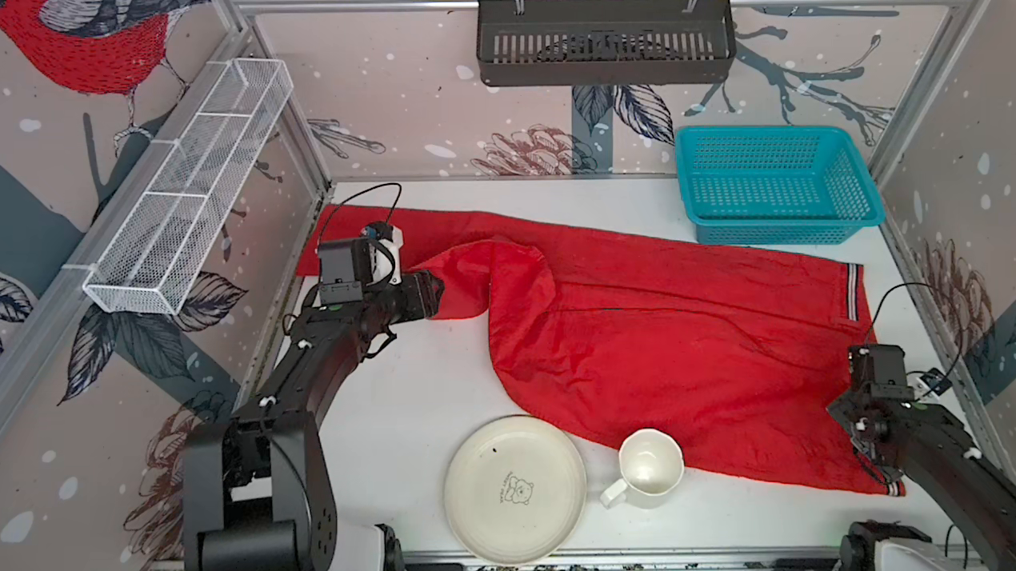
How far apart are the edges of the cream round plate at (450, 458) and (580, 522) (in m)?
0.207
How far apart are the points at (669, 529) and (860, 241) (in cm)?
64.3
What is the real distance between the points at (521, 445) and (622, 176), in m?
0.640
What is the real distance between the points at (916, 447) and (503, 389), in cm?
56.7
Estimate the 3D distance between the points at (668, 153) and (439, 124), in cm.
48.7
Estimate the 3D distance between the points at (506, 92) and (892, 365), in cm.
80.9
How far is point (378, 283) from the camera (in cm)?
78.9
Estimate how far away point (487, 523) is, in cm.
80.2
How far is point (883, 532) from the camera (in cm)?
65.9
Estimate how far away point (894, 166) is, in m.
1.223
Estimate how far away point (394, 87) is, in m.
1.124
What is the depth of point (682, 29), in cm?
97.8
